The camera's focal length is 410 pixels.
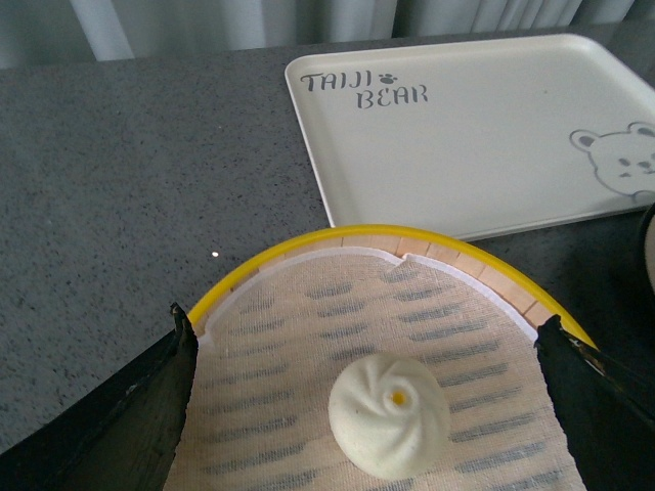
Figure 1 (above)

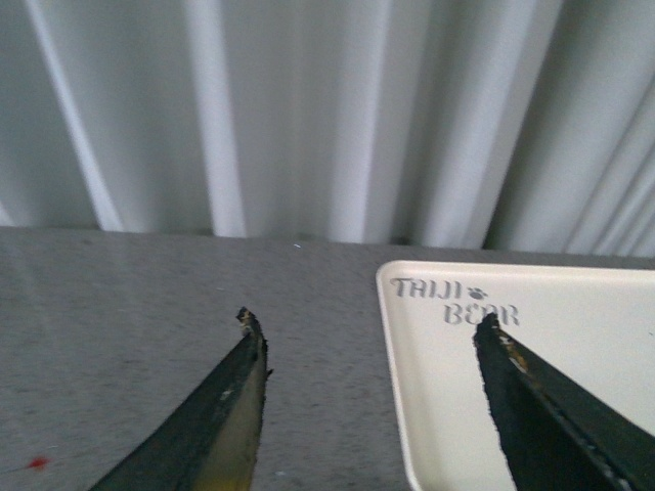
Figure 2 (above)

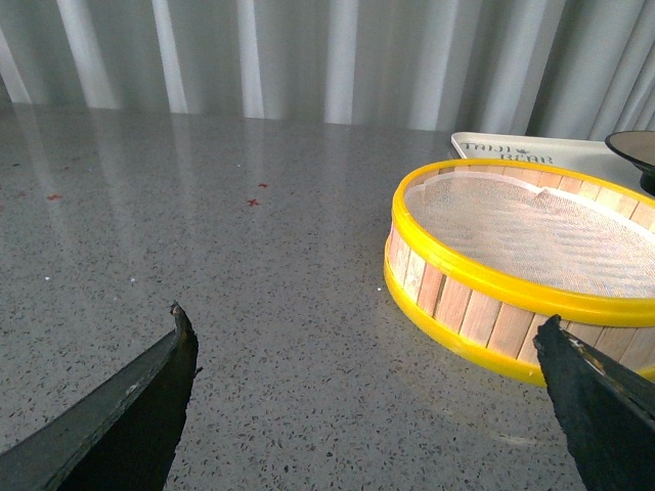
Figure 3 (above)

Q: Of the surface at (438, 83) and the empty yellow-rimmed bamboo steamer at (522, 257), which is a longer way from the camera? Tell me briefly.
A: Farther: the surface at (438, 83)
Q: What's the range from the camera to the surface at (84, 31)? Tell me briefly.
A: It's 664 mm away.
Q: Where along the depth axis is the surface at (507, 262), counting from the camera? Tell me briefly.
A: Maybe 307 mm.
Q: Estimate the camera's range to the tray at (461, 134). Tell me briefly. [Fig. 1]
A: About 394 mm.
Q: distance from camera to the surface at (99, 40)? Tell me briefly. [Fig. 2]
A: The camera is 381 mm from the surface at (99, 40).
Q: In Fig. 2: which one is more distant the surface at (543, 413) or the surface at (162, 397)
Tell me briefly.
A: Probably the surface at (162, 397).
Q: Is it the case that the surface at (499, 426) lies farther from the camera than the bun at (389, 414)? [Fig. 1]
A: Yes
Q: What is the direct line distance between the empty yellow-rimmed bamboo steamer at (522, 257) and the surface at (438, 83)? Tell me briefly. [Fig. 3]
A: Looks like 448 mm.
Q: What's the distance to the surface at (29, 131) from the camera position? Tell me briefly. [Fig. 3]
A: 635 mm from the camera.
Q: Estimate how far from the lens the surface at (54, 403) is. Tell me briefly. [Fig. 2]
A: Its depth is about 308 mm.
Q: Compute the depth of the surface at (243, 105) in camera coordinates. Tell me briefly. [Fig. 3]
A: Close to 726 mm.
